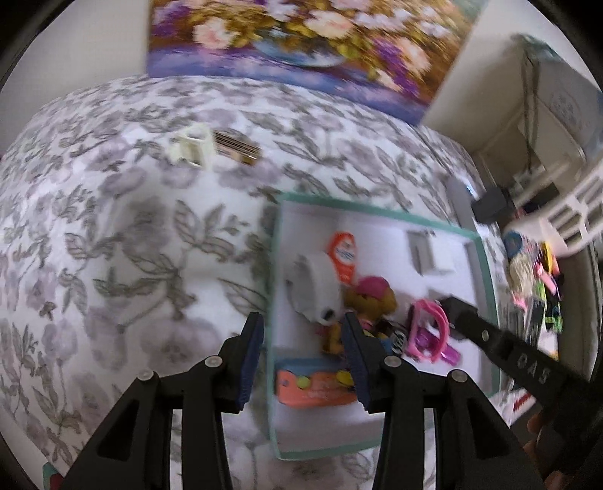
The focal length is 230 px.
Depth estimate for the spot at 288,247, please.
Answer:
21.8 cm
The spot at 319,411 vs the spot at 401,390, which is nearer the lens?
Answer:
the spot at 401,390
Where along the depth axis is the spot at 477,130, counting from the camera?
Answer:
39.6 cm
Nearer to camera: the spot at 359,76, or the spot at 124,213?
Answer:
the spot at 124,213
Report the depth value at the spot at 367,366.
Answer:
7.6 cm
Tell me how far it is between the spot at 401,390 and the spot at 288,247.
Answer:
17.2 cm
